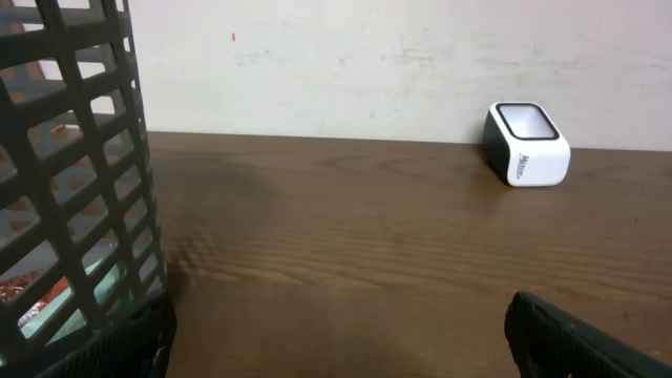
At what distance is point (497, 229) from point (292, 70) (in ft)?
1.244

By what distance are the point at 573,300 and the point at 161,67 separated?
24.74 inches

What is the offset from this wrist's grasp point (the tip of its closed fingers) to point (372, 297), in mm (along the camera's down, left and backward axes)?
(63, -31, -210)

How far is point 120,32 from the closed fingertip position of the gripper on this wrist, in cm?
18.3

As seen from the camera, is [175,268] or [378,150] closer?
[175,268]

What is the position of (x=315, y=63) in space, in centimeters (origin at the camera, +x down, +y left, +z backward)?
(-19.9, 3.6, -53.6)

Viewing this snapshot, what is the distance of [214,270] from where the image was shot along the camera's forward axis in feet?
1.077

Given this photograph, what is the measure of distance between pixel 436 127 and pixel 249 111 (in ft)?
1.049

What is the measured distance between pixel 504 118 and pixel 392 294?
32.9 centimetres

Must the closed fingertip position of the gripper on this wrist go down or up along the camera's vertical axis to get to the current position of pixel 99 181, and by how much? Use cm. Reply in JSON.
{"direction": "up", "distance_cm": 3.8}

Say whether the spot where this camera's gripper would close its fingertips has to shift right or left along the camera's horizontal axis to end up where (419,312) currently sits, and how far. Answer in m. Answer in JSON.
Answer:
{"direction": "right", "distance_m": 0.071}

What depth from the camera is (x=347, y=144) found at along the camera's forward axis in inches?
22.85

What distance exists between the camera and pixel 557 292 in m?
0.314

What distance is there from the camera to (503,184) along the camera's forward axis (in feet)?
1.576

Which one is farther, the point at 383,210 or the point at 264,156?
the point at 264,156

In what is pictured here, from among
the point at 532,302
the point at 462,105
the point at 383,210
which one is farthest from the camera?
the point at 462,105

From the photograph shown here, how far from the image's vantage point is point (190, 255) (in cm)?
34.5

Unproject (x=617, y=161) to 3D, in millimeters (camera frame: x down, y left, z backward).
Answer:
(-47, -459, -554)

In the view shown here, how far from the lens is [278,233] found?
14.89 inches

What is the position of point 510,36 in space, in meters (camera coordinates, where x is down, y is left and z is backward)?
(-0.230, -0.258, -0.507)

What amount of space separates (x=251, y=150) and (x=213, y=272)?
0.883 feet

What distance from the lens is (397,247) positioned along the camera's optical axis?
1.188 feet

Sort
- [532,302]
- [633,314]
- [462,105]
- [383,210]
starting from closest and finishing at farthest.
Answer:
[532,302], [633,314], [383,210], [462,105]

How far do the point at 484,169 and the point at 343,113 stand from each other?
0.241 metres

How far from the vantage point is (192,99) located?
0.570 m

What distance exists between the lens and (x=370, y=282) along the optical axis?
0.319m

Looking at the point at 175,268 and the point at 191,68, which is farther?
the point at 191,68
